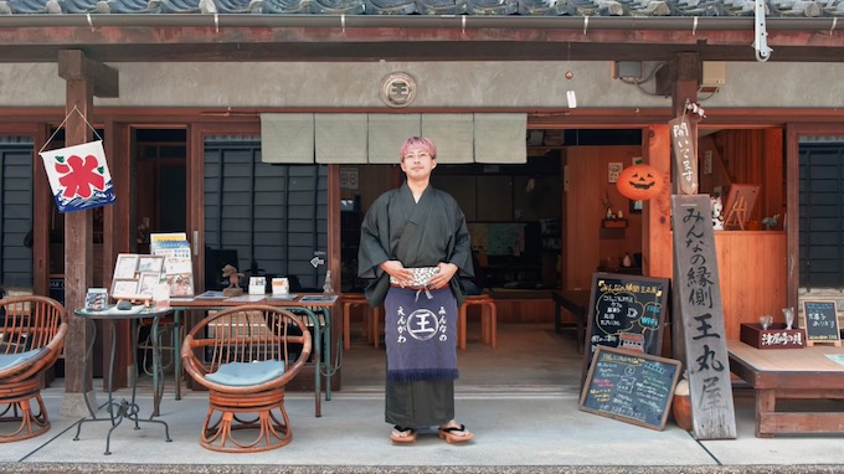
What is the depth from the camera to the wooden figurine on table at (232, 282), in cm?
782.4
